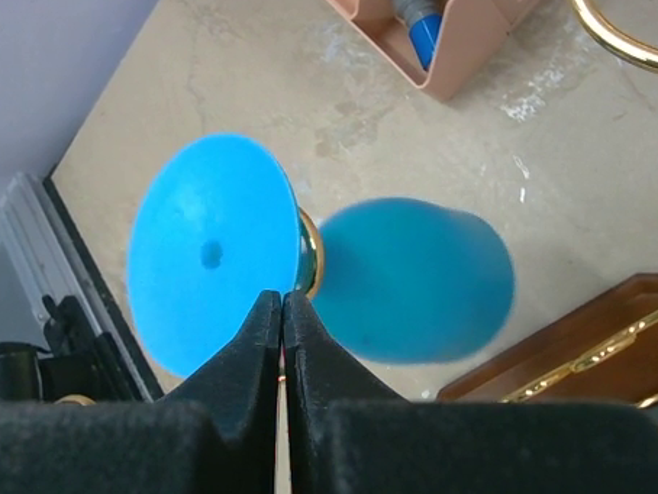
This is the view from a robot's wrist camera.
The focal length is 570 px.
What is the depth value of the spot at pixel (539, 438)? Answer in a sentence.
The image puts the spot at pixel (539, 438) at a depth of 0.034 metres.
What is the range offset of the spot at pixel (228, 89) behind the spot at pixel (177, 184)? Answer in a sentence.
In this image, the spot at pixel (228, 89) is behind the spot at pixel (177, 184) by roughly 0.356 metres.
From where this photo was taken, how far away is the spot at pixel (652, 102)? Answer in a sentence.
In this image, the depth of the spot at pixel (652, 102) is roughly 0.353 metres.
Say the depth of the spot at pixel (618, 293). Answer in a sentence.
Seen from the camera, the spot at pixel (618, 293) lies at a depth of 0.352 metres.
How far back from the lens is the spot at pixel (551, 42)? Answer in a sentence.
The estimated depth of the spot at pixel (551, 42) from the camera is 0.384 metres.
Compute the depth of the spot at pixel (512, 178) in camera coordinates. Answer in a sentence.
The camera's distance to the spot at pixel (512, 178) comes out to 0.395 metres.
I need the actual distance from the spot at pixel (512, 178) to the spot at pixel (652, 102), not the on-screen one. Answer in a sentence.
The straight-line distance between the spot at pixel (512, 178) and the spot at pixel (652, 102) is 0.092 metres.
